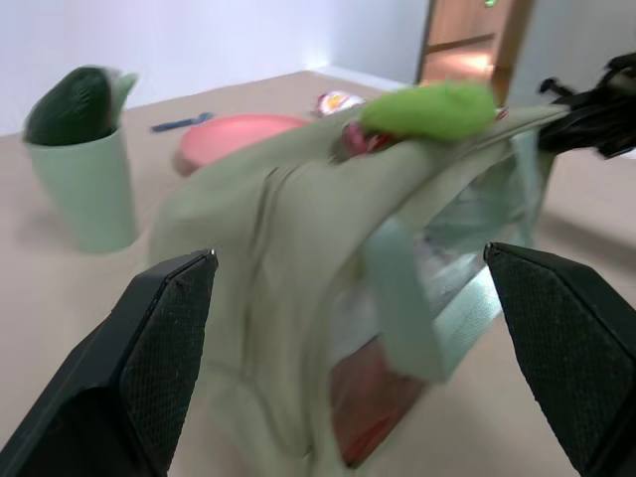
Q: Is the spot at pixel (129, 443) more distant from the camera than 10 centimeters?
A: Nope
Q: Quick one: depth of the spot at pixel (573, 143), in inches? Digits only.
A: 10.1
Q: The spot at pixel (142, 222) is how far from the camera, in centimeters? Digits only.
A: 38.2
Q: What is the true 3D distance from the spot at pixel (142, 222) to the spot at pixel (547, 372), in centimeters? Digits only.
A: 37.7
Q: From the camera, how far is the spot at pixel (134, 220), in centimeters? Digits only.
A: 35.6
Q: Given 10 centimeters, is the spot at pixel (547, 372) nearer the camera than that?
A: Yep
